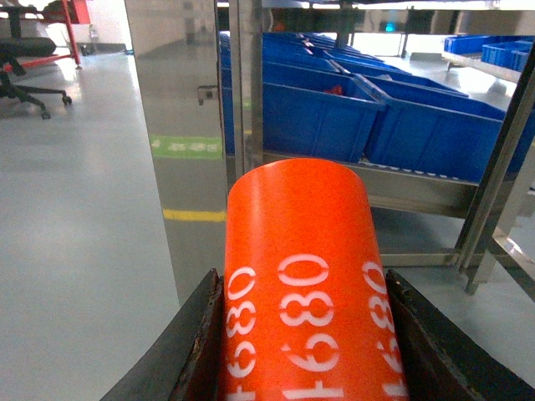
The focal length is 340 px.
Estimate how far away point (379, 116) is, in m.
0.842
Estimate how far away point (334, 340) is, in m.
0.068
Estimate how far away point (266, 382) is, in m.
0.067
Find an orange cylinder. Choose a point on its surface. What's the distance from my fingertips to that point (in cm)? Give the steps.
Where the fingertips would meet: pixel (302, 283), depth ≈ 10.0 cm
Orange cylinder: pixel (309, 334), depth ≈ 6.8 cm
Ahead = object depth − fingertip depth = 6.8 − 10.0 = -3.2 cm
Right of the fingertips ≈ -0.1 cm
Down from the fingertips ≈ 0.3 cm
Distance = √(ahead² + right² + down²) = √((-3.2)² + (-0.1)² + 0.3²) = 3.2 cm
